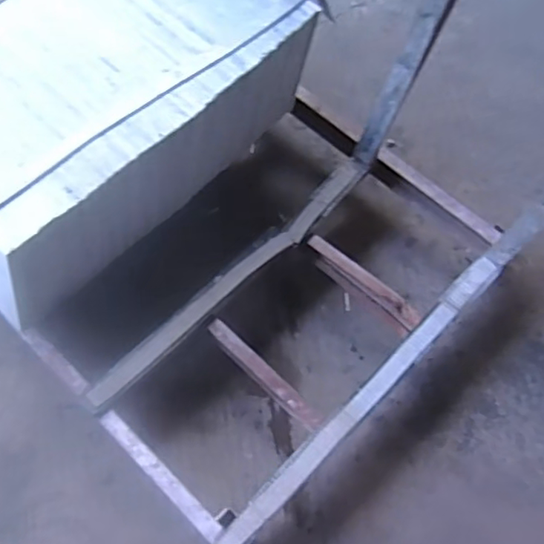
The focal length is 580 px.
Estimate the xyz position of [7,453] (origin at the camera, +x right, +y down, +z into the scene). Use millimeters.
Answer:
(-656, 448, 1340)

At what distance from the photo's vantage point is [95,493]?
1312 mm

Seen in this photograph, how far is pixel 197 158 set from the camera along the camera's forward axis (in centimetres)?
132.8

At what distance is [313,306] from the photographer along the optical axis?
1540 mm

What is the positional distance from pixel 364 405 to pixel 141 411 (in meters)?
0.532

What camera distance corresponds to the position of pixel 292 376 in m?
1.489

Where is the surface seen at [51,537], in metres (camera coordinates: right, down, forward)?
(-0.522, 0.626, 1.282)

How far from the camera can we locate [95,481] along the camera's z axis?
4.334 feet

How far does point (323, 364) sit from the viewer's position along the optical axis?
1.528m

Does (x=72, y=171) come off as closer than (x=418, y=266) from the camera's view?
Yes

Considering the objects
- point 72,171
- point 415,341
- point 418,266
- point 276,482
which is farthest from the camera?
point 418,266

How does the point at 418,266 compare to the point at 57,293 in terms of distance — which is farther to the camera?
the point at 418,266

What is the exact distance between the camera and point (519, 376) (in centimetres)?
156.6

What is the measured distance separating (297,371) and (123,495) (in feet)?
1.717

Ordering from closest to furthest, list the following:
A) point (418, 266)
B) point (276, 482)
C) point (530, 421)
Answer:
point (276, 482)
point (530, 421)
point (418, 266)

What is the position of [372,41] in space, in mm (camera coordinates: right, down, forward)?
(328, -788, 2077)

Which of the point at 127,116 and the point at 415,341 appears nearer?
the point at 127,116

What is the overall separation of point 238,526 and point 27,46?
3.610 ft

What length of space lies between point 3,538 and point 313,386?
0.838 meters

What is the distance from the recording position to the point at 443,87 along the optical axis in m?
2.064

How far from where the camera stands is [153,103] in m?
1.186

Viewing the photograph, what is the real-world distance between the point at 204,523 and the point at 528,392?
2.969 feet

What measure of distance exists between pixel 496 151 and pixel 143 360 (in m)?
1.276
